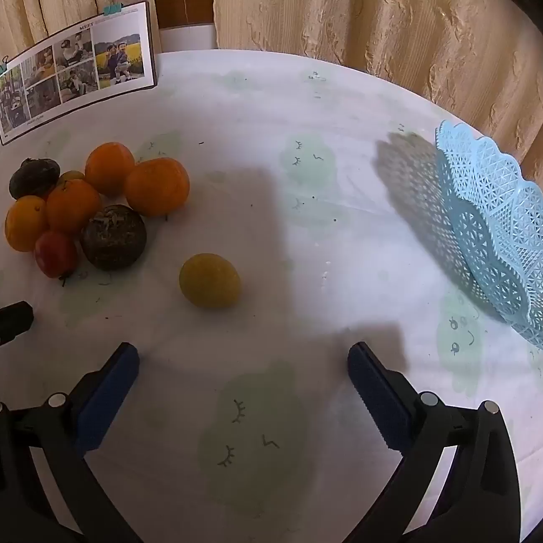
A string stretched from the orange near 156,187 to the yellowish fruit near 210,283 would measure 0.06 metres.
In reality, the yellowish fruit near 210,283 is 0.03 metres wide.
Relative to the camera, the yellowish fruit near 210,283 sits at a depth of 0.11 metres.
